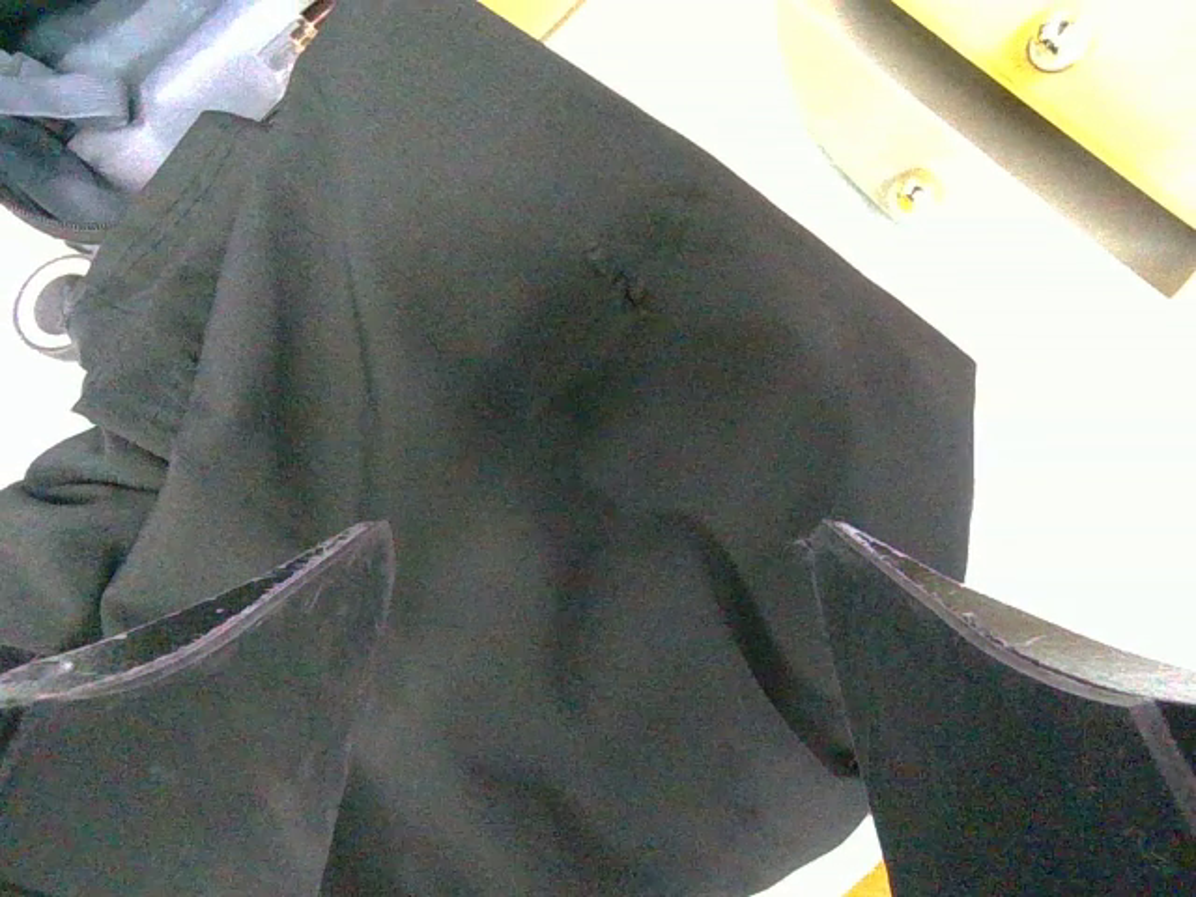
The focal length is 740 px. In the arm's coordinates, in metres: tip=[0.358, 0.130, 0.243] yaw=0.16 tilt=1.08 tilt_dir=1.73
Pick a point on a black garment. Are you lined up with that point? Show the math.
Black garment: at (458, 303)
Where the gripper would land if lowered straight down: (600, 542)
Gap right in the image ≈ -0.033 m
Gap up in the image ≈ 0.056 m
Image right, in the arm's axes = (cos(yaw), sin(yaw)) = (cos(0.16), sin(0.16)) = (0.987, 0.159)
Image up, in the arm's axes = (-sin(yaw), cos(yaw)) = (-0.159, 0.987)
Move = gap right × image right + gap up × image up = -0.033 × (0.987, 0.159) + 0.056 × (-0.159, 0.987) = (-0.041, 0.050) m
Target = tip + move = (0.358, 0.130) + (-0.041, 0.050) = (0.317, 0.180) m
Distance to move = √((-0.041)² + 0.050²) = 0.065 m
Lined up (within 0.02 m)? 0.065 ≥ 0.02, so no
